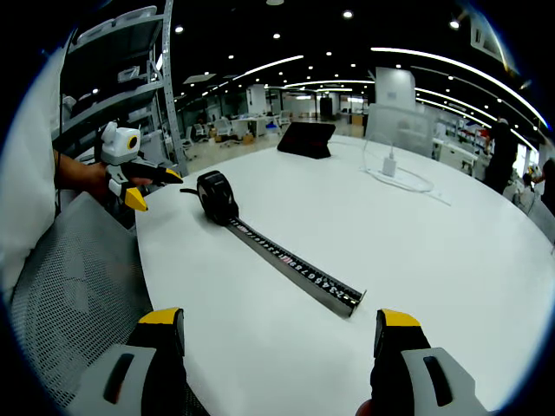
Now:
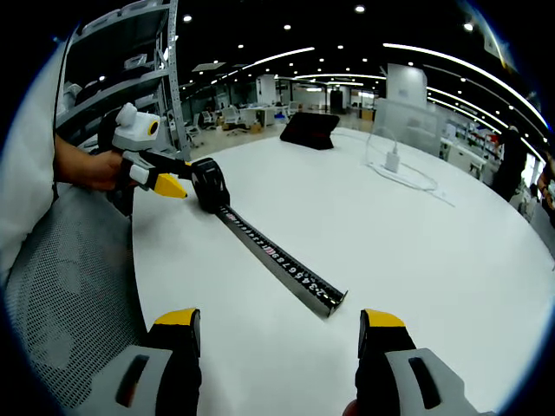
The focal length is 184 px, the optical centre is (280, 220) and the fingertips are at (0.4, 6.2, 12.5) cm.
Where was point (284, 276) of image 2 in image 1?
[304, 282]
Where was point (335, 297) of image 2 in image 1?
[354, 297]
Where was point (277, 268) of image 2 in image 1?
[296, 275]
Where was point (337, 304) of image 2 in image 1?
[357, 304]
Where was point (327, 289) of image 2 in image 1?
[346, 291]
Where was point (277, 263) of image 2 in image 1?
[296, 271]
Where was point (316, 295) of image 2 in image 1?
[337, 297]
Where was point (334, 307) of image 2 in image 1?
[355, 307]
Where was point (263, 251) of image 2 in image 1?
[279, 260]
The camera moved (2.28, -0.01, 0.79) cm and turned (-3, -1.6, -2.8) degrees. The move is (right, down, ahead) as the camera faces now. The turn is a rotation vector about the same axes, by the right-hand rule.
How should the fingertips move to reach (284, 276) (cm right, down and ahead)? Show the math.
In image 1: (304, 282)
Lens distortion: small
With the camera's turn undone = (304, 282) rotated by (3, 1.6, 2.8) degrees = (306, 273)
Disparity in x = 306 − 284 = 22 px
Pixels from centre = 306 − 280 = 26 px
Depth = (focal length × move right − pixels from centre × move ahead) ÷ disparity = (184 × 2.28 − 26 × 0.79) ÷ 22 = (419.52 − 20.54) ÷ 22 = 398.98 ÷ 22 = 18.1 cm
Right of the camera ≈ 0.5 cm
Down from the camera ≈ 5.7 cm
Offset = (right, down, depth) − fingertips = (0.5, 5.7, 18.1) − (0.4, 6.2, 12.5) = (0.1, -0.5, 5.6) cm
Between the fingers? no
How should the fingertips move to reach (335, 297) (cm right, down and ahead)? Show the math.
In image 1: (354, 297)
Lens distortion: too large to triangulate
Depth by eye ≈ 15.3 cm
Right of the camera ≈ 5.1 cm
Down from the camera ≈ 7.1 cm
Offset = (right, down, depth) − fingertips = (5.1, 7.1, 15.3) − (0.4, 6.2, 12.5) = (4.7, 0.9, 2.8) cm
Between the fingers? no
